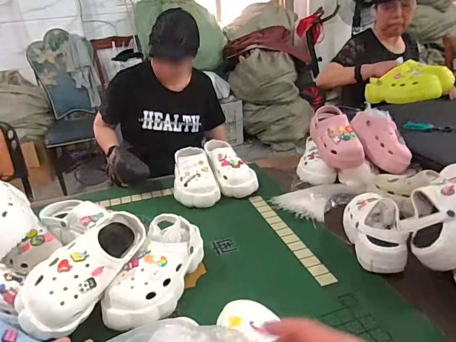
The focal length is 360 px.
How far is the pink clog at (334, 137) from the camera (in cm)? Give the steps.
Endpoints: (320, 107), (353, 168)
Physical size: about 21.6 cm
Apparent size = sqrt((353 - 320)^2 + (168 - 107)^2) = 69 px
Distance from the camera = focal length * physical size / apparent size = 360 * 21.6 / 69 = 112.7 cm
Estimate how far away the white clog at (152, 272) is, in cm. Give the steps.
Endpoints: (190, 223), (118, 331)
Physical size: about 24.7 cm
Apparent size = sqrt((190 - 118)^2 + (331 - 223)^2) = 130 px
Distance from the camera = focal length * physical size / apparent size = 360 * 24.7 / 130 = 68.4 cm
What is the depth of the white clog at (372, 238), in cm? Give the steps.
Endpoints: (375, 193), (375, 272)
Physical size: about 18.0 cm
Apparent size = 272 - 193 = 79 px
Distance from the camera = focal length * physical size / apparent size = 360 * 18.0 / 79 = 82.0 cm
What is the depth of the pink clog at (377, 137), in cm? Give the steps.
Endpoints: (365, 109), (399, 173)
Physical size: about 22.6 cm
Apparent size = sqrt((399 - 365)^2 + (173 - 109)^2) = 72 px
Distance from the camera = focal length * physical size / apparent size = 360 * 22.6 / 72 = 113.0 cm
